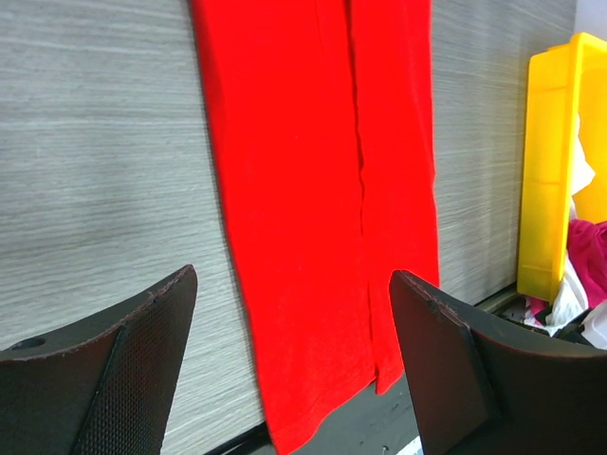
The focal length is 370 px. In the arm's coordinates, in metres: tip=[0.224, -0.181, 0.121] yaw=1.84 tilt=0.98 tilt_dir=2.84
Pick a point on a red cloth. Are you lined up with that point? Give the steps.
Red cloth: at (317, 84)
Where the gripper would land if lowered vertically: (188, 245)
Error right in the image ≈ 0.095 m
Error up in the image ≈ 0.113 m
Image right, in the arm's axes = (cos(yaw), sin(yaw)) = (cos(1.84), sin(1.84)) = (-0.266, 0.964)
Image up, in the arm's axes = (-sin(yaw), cos(yaw)) = (-0.964, -0.266)
Move = error right * image right + error up * image up = 0.095 * (-0.266, 0.964) + 0.113 * (-0.964, -0.266) = (-0.134, 0.062) m
New position = tip + move = (0.224, -0.181) + (-0.134, 0.062) = (0.090, -0.119) m
Distance to move = sqrt((-0.134)^2 + 0.062^2) = 0.148 m
Lined up (within 0.02 m)? 0.148 >= 0.02, so no
